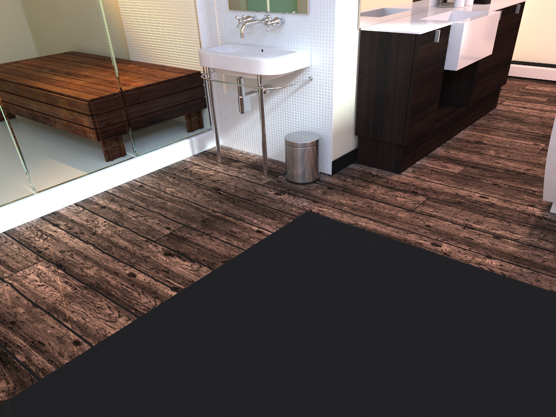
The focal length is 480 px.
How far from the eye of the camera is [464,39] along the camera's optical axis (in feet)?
9.48

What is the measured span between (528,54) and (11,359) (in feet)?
18.1

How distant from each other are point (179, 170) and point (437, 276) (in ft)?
8.74

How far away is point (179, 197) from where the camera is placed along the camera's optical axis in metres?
2.89

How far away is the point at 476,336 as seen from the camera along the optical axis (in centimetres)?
69

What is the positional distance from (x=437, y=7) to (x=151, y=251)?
2.69 metres

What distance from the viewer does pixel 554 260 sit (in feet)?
7.21

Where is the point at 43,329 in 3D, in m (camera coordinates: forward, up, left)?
(1.92, -0.41, 0.93)

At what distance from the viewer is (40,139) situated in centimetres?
262

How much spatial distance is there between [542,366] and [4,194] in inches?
105

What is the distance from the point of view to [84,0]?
2581 millimetres

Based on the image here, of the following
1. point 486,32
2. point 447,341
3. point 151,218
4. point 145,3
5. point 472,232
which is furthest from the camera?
point 486,32

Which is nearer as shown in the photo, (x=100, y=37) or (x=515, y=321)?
(x=515, y=321)

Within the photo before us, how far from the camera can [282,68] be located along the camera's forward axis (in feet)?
8.67

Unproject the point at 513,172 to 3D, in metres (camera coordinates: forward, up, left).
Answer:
(3.04, 0.35, -1.49)

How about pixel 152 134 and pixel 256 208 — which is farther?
pixel 152 134

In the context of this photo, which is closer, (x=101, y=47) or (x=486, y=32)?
(x=101, y=47)

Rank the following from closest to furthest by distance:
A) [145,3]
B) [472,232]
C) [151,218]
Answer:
[472,232], [151,218], [145,3]

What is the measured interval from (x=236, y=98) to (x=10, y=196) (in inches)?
61.1

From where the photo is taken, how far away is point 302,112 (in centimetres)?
302

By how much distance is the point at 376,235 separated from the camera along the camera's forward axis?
936 mm

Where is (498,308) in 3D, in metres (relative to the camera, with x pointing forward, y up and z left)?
(0.74, -0.12, -0.34)

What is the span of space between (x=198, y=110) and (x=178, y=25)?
58cm
